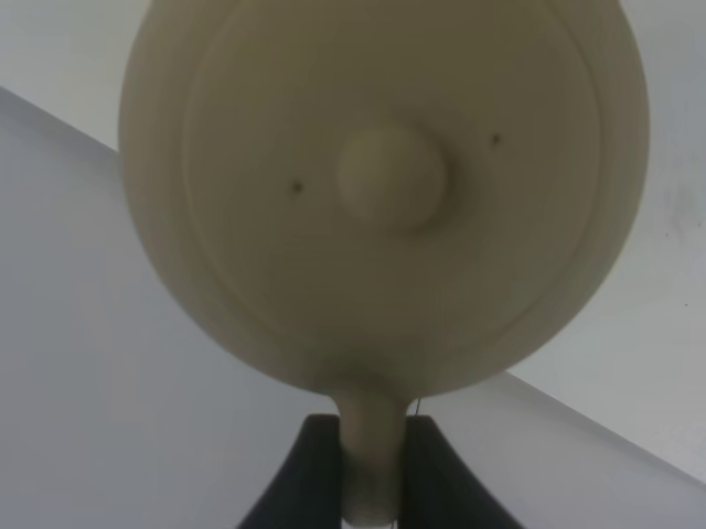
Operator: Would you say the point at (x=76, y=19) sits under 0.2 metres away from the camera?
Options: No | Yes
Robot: No
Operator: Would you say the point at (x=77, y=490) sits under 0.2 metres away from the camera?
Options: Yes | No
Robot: No
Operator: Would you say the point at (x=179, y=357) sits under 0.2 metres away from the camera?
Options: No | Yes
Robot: No
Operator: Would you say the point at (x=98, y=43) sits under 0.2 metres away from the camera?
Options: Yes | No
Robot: No
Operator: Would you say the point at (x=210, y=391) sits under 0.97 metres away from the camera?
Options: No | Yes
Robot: Yes
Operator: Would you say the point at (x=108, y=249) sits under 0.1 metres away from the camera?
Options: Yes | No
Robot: No
